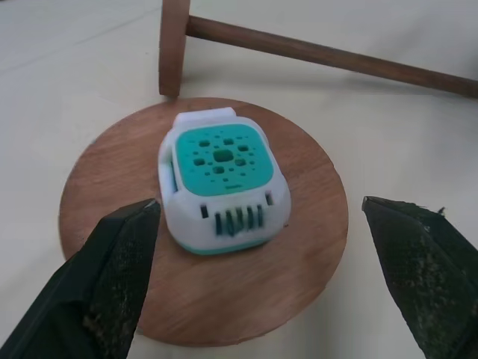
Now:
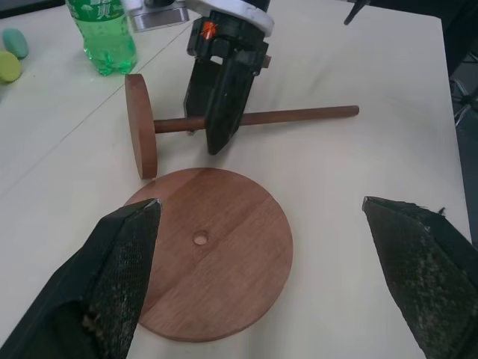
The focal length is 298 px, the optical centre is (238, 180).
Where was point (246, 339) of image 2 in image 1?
out of view
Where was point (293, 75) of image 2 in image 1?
[399, 34]
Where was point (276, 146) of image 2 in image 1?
[355, 108]
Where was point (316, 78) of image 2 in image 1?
[431, 45]
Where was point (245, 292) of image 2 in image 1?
[248, 290]
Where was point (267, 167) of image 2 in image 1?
[335, 129]
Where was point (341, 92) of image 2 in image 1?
[465, 67]
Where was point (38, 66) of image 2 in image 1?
out of view
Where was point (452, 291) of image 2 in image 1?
on the gripper
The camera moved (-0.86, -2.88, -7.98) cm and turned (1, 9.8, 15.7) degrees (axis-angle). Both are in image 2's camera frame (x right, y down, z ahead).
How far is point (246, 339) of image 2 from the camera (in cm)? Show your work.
Match in image 1: out of view, so can't triangulate
Depth by eye: about 18.8 cm
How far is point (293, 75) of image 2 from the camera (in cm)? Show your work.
Match in image 1: (399, 34)
Lens distortion: small
Corrected for the turn = (399, 34) rotated by (-1, -9.8, -15.7) degrees = (297, 20)
Parallax in y = 20 - 75 = -55 px
Pixels from centre = 20 - 180 = -160 px
Depth = (focal length * move down - pixels from centre * move ahead) / parallax = (298 * (-2.88) - (-160) * (-7.98)) / (-55) = (-858.24 - 1276.8) / (-55) = -2135.04 / (-55) = 38.8 cm
